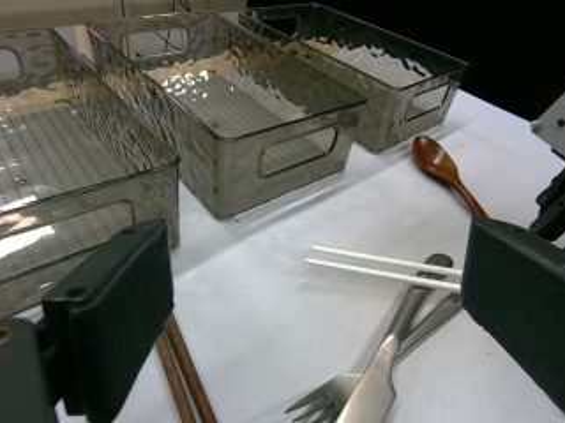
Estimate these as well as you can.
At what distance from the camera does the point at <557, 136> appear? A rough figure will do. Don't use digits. Twenty-three centimetres.
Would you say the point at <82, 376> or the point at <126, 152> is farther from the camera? The point at <126, 152>.
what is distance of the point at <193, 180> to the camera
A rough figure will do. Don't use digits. Thirty-one centimetres.
